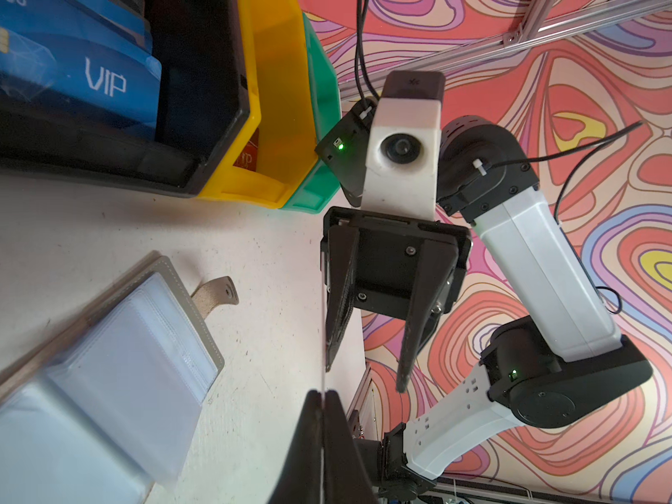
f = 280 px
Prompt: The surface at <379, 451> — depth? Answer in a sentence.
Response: In this image, the depth of the surface at <379, 451> is roughly 47.6 cm.

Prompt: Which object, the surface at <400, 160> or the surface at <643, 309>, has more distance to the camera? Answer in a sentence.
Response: Of the surface at <400, 160> and the surface at <643, 309>, the one sitting further away is the surface at <643, 309>.

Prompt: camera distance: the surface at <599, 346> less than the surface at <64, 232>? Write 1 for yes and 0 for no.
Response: 0

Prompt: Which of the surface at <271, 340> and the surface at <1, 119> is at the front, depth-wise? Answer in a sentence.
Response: Out of the surface at <271, 340> and the surface at <1, 119>, closest to the camera is the surface at <1, 119>.

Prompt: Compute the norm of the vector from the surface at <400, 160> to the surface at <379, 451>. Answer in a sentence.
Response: The distance separating the surface at <400, 160> and the surface at <379, 451> is roughly 48.0 cm.

